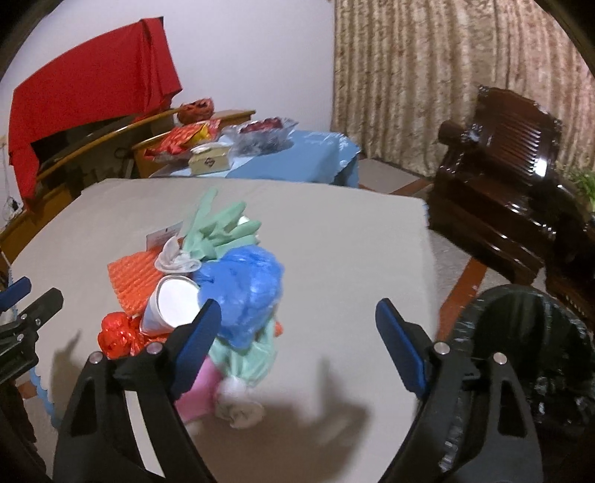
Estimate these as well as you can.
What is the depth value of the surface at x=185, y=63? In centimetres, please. The surface at x=185, y=63 sits about 112.0cm away.
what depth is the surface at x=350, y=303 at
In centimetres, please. 25.1cm, roughly.
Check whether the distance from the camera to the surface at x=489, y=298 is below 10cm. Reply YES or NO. NO
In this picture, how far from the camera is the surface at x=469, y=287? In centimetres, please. Around 81.9cm.
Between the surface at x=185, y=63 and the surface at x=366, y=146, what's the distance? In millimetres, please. Roughly 1862mm.
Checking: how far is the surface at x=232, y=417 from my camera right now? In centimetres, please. Somewhere near 13.6cm.
